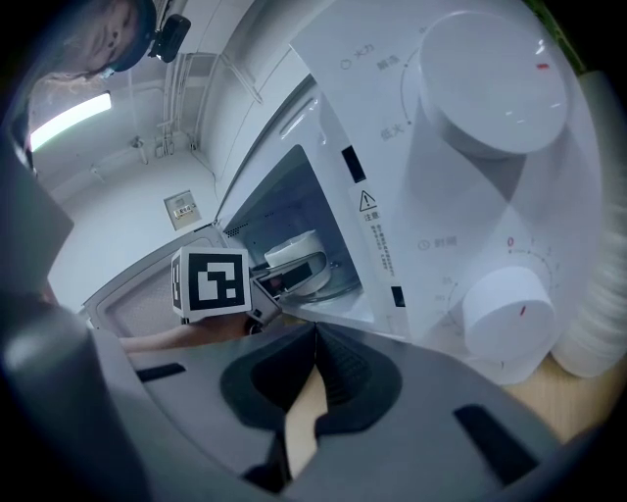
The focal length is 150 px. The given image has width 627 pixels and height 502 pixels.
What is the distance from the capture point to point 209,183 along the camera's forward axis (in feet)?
7.232

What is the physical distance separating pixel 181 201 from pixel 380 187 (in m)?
3.020

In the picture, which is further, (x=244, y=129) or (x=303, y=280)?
(x=244, y=129)

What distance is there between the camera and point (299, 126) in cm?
8.9

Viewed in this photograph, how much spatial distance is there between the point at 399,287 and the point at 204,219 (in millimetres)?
2891

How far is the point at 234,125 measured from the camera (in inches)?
50.86

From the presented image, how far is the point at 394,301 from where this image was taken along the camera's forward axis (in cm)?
11.5

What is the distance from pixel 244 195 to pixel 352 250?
15.2cm

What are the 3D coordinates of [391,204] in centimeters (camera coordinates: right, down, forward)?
(3.1, -1.9, 5.6)

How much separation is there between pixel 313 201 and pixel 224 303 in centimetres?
36.7

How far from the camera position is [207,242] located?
0.277 metres

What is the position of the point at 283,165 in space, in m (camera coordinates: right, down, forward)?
(-0.031, -0.081, 0.127)

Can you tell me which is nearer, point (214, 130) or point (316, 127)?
point (316, 127)

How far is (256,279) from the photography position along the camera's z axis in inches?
6.09

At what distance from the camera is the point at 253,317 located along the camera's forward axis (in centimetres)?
14.2

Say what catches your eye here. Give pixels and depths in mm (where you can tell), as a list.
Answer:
- cup [295, 250]: 222 mm
- control panel [471, 197]

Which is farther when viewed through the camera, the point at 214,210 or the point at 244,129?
the point at 214,210

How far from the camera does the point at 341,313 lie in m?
0.184
